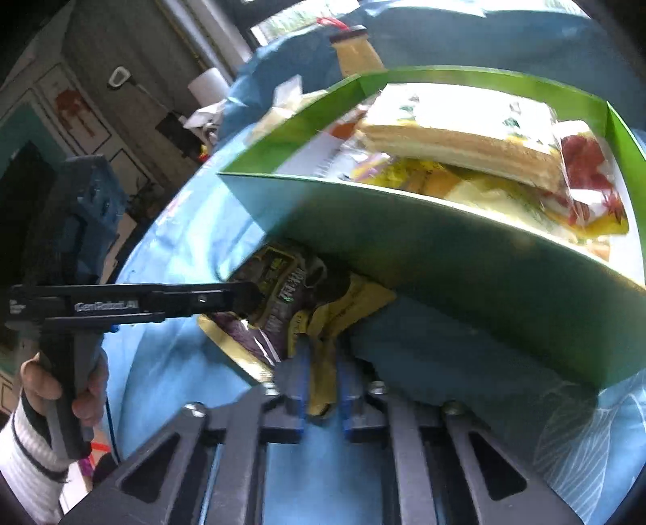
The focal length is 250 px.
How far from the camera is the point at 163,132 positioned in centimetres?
97.2

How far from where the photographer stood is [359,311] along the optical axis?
5.09 inches

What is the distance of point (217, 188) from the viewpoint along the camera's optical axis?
0.325 metres

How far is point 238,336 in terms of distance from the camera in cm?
15.3

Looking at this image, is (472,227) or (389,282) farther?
(389,282)

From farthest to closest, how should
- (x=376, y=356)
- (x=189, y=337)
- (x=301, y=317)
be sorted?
(x=189, y=337) → (x=301, y=317) → (x=376, y=356)

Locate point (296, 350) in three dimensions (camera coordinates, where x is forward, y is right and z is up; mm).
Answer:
(108, -11, -33)

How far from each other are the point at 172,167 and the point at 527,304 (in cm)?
239.3

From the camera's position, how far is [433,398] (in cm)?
9.1

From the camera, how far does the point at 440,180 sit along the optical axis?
10.5 cm

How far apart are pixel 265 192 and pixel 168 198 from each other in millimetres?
2457

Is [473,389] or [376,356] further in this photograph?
[376,356]

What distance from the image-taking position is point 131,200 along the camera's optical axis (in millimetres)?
1705

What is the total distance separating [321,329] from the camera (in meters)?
0.130

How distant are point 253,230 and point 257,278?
79 millimetres

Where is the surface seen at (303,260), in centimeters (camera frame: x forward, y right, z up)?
(16.1, -1.1, 1.0)

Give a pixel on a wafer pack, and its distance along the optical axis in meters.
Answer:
(456,137), 0.085 meters

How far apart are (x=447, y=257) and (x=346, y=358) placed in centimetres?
5.4
